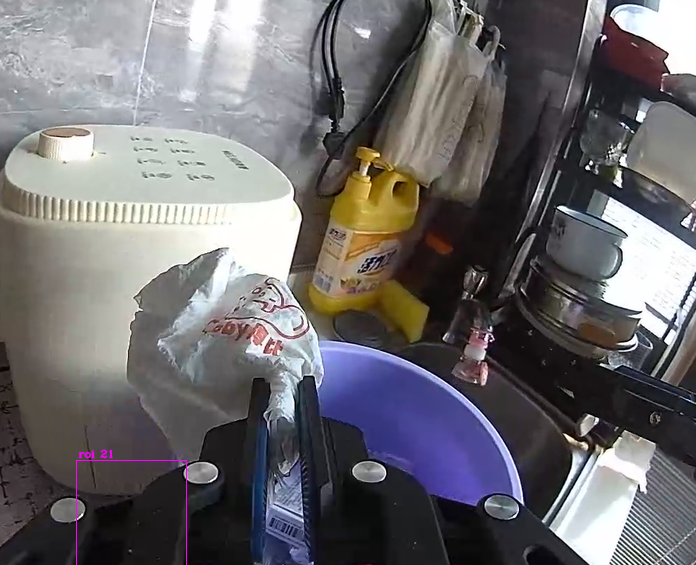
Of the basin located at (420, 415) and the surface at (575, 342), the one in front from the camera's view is the basin located at (420, 415).
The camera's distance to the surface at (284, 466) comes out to 10.9 cm.
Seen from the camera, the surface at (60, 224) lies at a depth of 16.9 cm.
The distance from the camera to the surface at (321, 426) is 9.5 cm.
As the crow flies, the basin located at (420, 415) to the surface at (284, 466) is 20.3 cm.
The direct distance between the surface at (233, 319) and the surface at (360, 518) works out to 7.3 cm.
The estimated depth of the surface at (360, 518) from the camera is 7.3 cm.
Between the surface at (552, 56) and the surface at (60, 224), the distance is 75.5 cm.
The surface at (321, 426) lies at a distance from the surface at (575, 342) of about 59.8 cm.
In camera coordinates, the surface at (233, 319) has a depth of 12.6 cm.
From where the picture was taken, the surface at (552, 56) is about 60.9 cm away.
